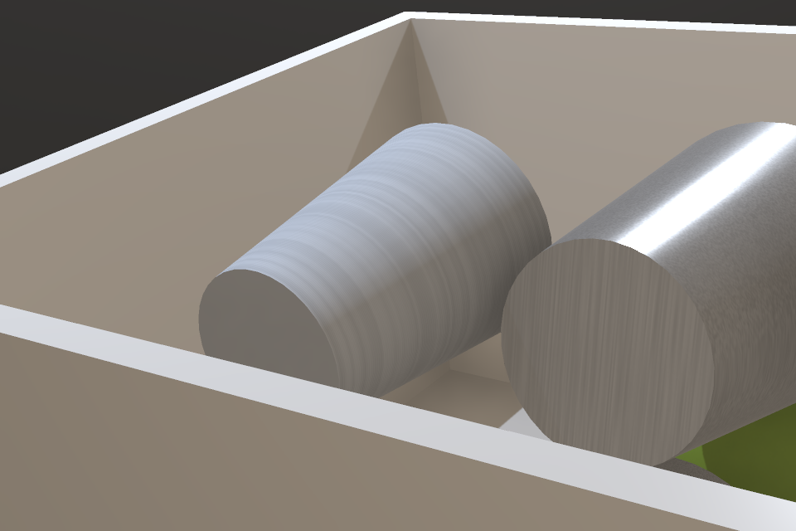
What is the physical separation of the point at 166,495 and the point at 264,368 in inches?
1.99

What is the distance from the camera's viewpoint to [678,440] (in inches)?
12.97

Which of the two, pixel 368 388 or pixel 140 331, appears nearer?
pixel 368 388

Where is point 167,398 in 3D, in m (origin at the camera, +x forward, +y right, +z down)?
(0.280, -0.048, 0.028)

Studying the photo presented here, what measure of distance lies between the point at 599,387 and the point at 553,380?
0.044ft

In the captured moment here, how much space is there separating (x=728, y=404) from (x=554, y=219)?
0.241 meters

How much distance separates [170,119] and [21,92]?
1.573 ft

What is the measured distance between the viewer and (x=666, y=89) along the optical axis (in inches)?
20.11

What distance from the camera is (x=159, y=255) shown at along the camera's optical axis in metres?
0.472

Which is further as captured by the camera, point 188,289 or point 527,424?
point 527,424

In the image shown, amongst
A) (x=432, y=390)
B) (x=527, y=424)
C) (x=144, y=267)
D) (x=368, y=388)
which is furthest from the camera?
(x=432, y=390)

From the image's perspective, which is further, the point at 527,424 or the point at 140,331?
the point at 527,424

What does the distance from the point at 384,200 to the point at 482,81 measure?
22.6 cm

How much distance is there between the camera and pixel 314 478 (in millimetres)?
261

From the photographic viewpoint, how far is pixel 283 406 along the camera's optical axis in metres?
0.259

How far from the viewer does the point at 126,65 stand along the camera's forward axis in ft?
2.996

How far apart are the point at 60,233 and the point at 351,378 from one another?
0.153m

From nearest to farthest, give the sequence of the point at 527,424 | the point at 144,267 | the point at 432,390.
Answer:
the point at 144,267, the point at 527,424, the point at 432,390

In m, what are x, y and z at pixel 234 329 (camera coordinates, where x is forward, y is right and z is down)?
(0.335, -0.041, 0.016)

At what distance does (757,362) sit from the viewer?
13.14 inches

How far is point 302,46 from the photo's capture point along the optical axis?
3.043 ft

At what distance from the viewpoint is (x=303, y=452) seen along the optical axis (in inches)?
10.24

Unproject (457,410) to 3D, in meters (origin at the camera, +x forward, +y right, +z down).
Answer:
(0.596, 0.026, 0.064)
